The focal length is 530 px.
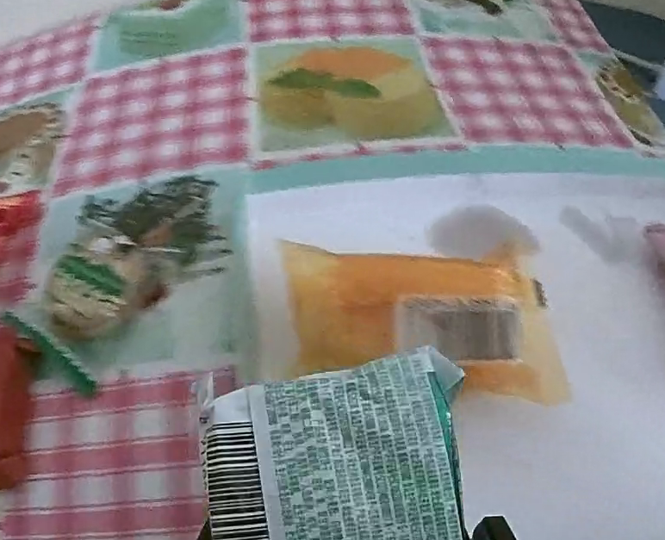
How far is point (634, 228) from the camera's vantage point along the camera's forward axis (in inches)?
10.46

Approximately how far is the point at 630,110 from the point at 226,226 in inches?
11.82

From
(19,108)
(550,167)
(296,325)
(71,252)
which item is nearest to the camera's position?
(296,325)

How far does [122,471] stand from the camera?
193 mm

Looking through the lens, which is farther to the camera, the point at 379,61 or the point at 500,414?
the point at 379,61

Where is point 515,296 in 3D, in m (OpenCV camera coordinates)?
(0.067, 0.008, 0.186)

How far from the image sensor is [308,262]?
19.7 centimetres

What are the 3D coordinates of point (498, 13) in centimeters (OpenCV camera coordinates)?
(13.2, -22.3, 39.4)

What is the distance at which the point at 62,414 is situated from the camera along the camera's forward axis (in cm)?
20.8

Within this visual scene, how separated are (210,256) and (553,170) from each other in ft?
0.601

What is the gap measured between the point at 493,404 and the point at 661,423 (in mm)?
83

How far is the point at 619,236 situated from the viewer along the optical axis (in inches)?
10.31

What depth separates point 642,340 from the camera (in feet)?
0.733

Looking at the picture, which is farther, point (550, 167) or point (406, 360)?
point (550, 167)

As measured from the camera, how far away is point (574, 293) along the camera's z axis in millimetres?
239

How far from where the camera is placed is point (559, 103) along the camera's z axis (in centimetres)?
33.6

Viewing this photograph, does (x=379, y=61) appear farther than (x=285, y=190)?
Yes

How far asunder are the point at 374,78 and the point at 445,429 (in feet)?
0.954

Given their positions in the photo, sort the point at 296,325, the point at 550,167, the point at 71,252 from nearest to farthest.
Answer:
the point at 296,325, the point at 71,252, the point at 550,167

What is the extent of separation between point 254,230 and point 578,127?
0.224m

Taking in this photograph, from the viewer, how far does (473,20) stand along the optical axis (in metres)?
0.386

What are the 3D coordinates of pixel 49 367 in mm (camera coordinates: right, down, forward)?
(-134, 39, 221)

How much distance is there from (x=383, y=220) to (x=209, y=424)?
17.8 cm
